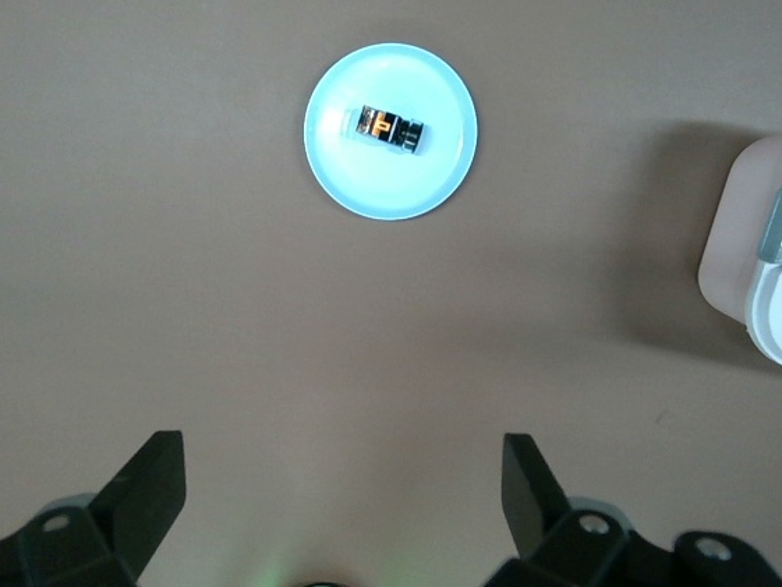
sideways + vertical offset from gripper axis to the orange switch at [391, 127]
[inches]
0.9 right / 6.4 up
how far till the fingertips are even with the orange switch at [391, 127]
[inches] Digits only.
16.2
